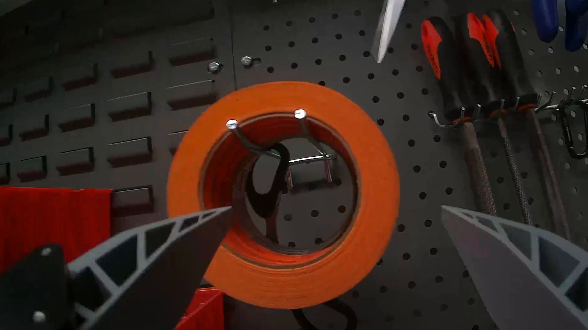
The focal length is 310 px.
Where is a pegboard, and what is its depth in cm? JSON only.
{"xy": [422, 315], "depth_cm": 25.7}
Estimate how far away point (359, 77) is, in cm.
31.1
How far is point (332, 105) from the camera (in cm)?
15.4
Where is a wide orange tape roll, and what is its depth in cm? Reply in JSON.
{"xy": [256, 273], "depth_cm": 13.7}
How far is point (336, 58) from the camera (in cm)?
31.8
